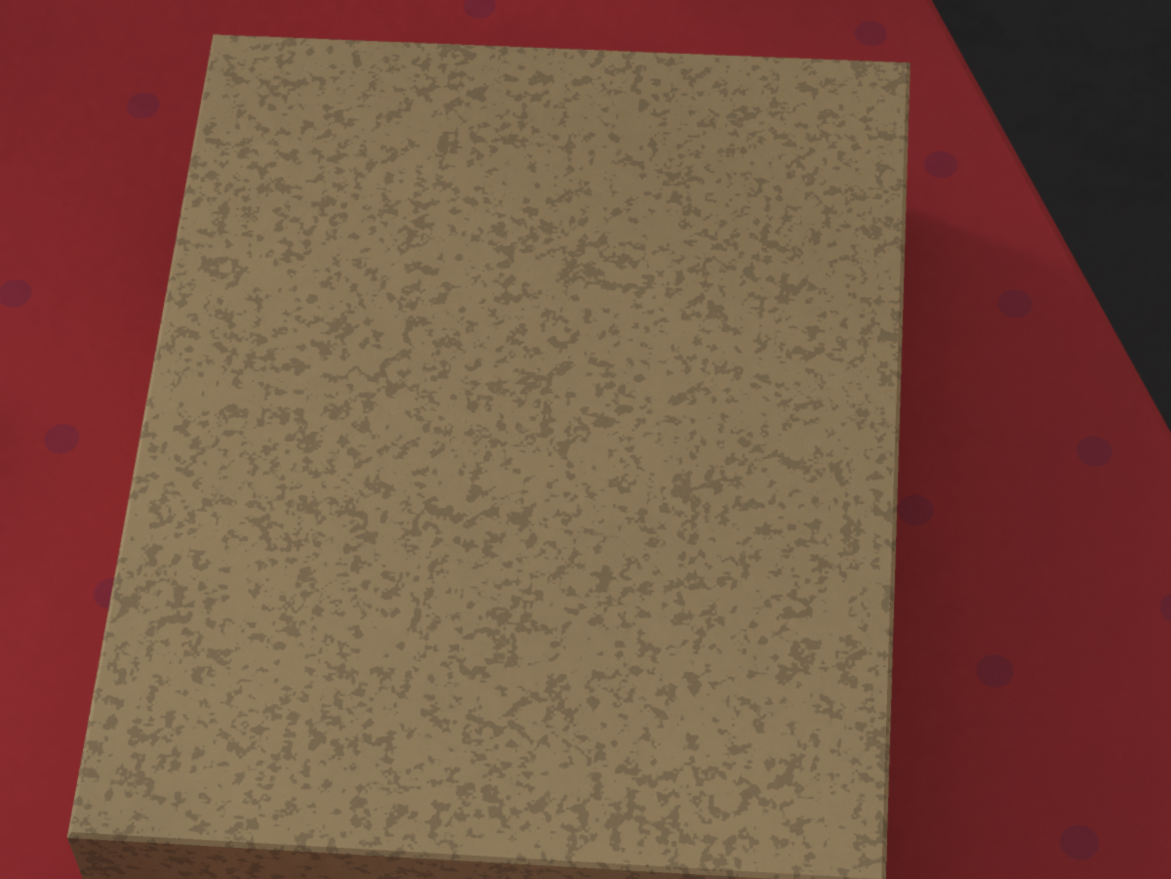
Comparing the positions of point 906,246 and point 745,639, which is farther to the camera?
point 906,246

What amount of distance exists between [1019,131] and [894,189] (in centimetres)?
85.2

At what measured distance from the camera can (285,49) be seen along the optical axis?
67.4cm

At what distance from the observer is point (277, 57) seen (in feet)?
2.21

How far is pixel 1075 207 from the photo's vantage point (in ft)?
4.79

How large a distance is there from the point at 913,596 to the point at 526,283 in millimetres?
102

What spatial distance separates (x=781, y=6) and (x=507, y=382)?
0.16m

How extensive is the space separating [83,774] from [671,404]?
13.4 cm

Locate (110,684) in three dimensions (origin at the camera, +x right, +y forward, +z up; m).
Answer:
(-0.088, 0.593, -0.045)

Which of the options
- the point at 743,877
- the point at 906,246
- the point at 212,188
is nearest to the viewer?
the point at 743,877

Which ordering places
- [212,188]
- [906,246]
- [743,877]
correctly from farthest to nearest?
[906,246] → [212,188] → [743,877]

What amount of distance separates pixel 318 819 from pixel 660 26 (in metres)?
0.24

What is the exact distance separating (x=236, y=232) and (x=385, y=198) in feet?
0.10

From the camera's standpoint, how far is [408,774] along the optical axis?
1.905ft

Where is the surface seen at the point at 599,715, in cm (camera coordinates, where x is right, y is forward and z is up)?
(0.3, 58.6, -5.0)

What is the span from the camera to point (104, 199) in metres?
0.72

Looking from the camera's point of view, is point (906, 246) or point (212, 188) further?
point (906, 246)

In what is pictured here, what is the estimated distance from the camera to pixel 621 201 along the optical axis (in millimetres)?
650

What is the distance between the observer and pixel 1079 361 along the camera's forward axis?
0.69 meters

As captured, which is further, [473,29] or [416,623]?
[473,29]

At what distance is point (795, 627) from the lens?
595 mm

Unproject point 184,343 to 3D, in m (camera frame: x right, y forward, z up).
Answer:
(-0.079, 0.634, 0.019)

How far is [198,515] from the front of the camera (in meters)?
0.61
